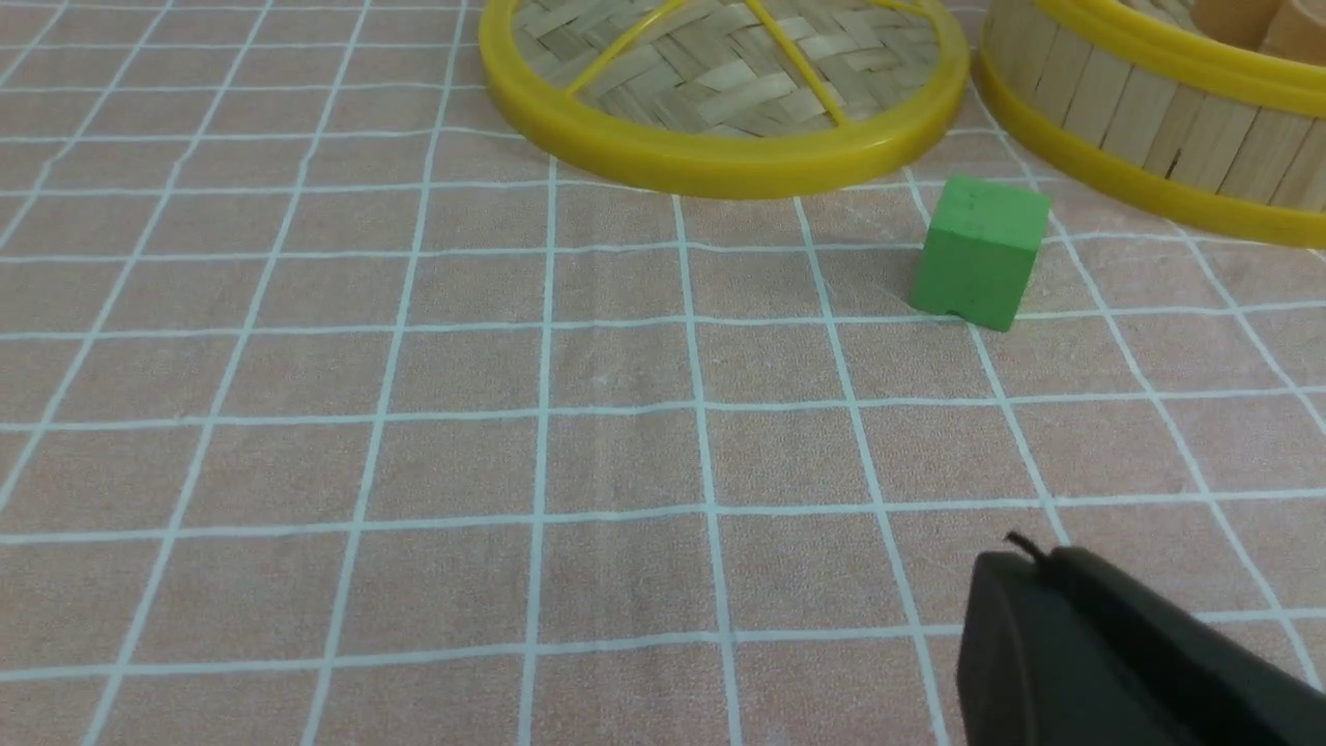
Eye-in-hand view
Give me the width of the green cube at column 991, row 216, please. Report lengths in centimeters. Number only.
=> 3.3
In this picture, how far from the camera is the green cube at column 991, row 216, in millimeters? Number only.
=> 301
